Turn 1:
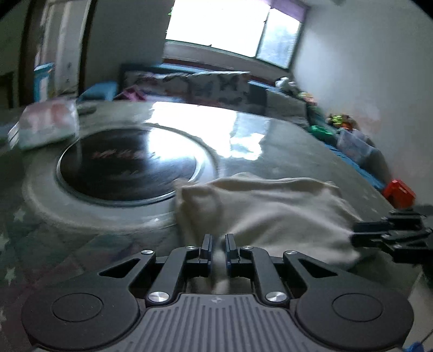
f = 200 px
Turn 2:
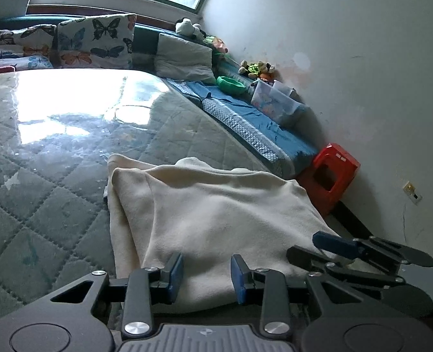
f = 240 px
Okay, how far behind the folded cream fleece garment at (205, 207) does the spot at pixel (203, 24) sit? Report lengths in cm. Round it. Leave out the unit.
240
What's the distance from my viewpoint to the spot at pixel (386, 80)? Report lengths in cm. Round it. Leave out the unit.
141
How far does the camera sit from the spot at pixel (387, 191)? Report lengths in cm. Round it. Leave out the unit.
154
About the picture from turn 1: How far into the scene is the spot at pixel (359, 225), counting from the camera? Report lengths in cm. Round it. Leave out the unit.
22
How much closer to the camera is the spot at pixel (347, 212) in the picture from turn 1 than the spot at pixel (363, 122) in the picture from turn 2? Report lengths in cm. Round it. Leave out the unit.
136
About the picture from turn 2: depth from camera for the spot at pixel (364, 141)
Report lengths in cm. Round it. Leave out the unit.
164
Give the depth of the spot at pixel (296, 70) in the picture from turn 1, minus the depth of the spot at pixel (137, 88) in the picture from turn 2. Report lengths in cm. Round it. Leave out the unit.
216
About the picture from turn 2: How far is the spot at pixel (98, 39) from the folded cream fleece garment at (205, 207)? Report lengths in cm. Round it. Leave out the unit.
179
